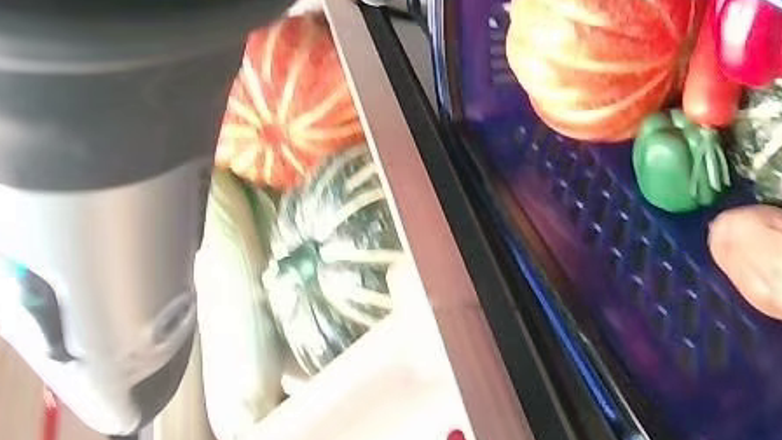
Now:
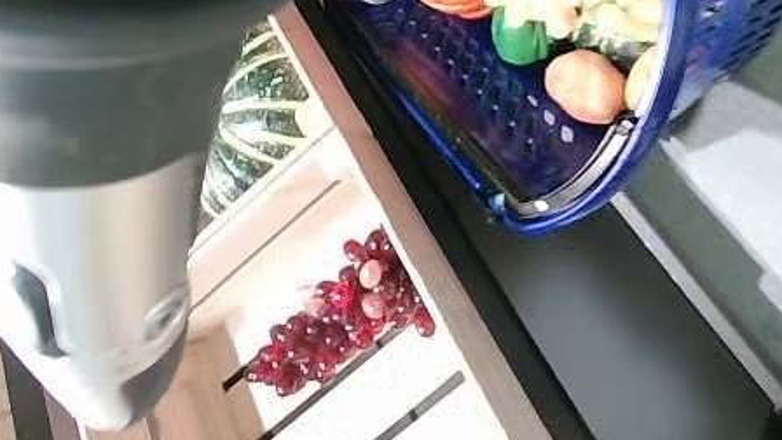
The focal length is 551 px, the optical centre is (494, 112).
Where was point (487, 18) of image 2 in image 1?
[626, 144]
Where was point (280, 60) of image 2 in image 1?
[380, 201]
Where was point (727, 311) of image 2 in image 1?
out of view
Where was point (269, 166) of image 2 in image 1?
[363, 330]
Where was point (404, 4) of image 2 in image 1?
[525, 123]
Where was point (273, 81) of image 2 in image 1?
[371, 228]
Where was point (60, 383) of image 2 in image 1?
on the gripper
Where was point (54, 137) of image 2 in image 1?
on the gripper
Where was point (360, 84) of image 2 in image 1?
[465, 237]
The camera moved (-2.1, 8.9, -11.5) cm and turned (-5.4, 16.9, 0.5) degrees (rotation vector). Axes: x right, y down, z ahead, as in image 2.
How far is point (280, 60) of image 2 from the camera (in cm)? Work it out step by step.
Same point in image 1: (380, 201)
Lens distortion: small
Corrected for the turn = (380, 201) rotated by (5.4, -16.9, -0.5) degrees = (197, 157)
Parallax in y = 157 - 60 = 97 px
Pixels from centre = 157 - 112 = 45 px
Depth = (focal length * move down - pixels from centre * move ahead) / parallax = (551 * 8.9 - 45 * (-11.5)) / 97 = (4903.9 - (-517.5)) / 97 = 5421.4 / 97 = 55.9 cm
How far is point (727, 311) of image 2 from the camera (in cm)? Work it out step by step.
Same point in image 1: out of view, so can't triangulate
Depth: about 75.2 cm
